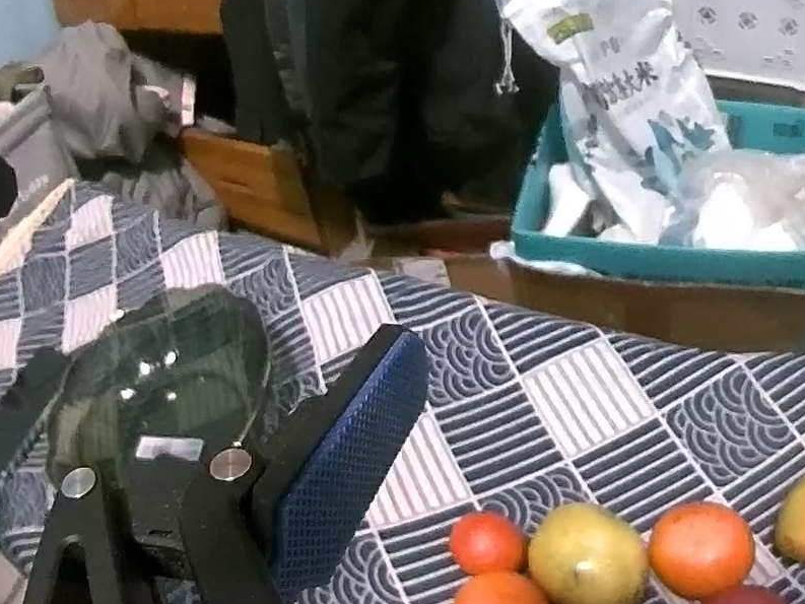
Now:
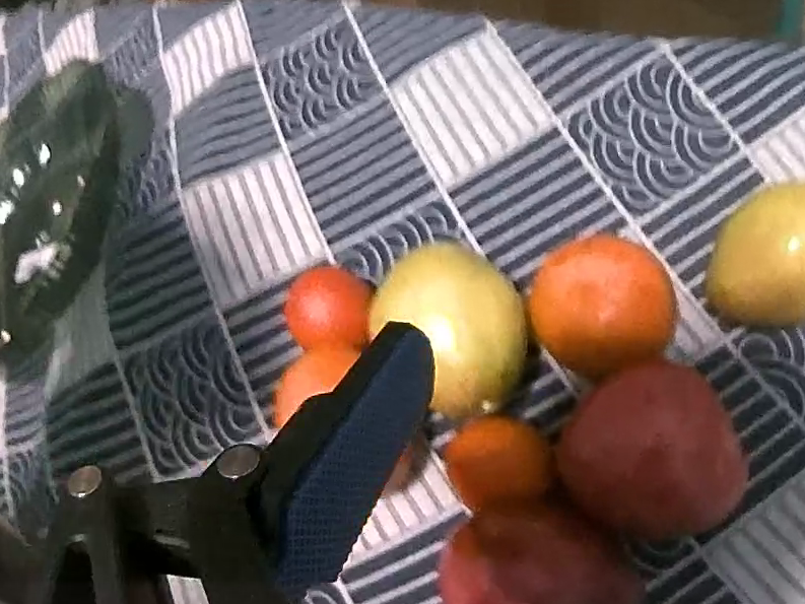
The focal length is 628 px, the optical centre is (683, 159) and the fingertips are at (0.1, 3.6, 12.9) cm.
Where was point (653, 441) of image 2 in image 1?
out of view
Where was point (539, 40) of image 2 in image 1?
[643, 350]
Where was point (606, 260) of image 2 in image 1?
[710, 519]
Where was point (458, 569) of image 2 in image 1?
out of view
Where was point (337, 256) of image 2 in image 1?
[481, 502]
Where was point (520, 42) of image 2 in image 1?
[628, 351]
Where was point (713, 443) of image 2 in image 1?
out of view
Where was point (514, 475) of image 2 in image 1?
out of view
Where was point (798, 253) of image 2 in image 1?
out of view
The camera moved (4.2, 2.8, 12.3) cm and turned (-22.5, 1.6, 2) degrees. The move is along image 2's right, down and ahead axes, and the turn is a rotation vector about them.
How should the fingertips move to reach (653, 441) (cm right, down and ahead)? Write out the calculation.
Match in image 1: out of view, so can't triangulate
Estimated depth ≈ 20.0 cm
Right of the camera ≈ -1.1 cm
Down from the camera ≈ 9.7 cm
Offset = (right, down, depth) - fingertips = (-1.1, 9.7, 20.0) - (0.1, 3.6, 12.9) = (-1.2, 6.1, 7.1) cm
Would the fingertips close on that exact spot? no
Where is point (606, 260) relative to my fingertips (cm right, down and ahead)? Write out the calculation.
Match in image 1: (710, 519)
Lens distortion: too large to triangulate
Estimated depth ≈ 25.4 cm
Right of the camera = (x - centre x) · depth / focal length = (606 - 683) · 25.4 / 628 = -3.1 cm
Down from the camera = (y - centre y) · depth / focal length = (260 - 159) · 25.4 / 628 = 4.1 cm
Offset = (right, down, depth) - fingertips = (-3.1, 4.1, 25.4) - (0.1, 3.6, 12.9) = (-3.2, 0.5, 12.5) cm
Would the fingertips close on that exact spot? no
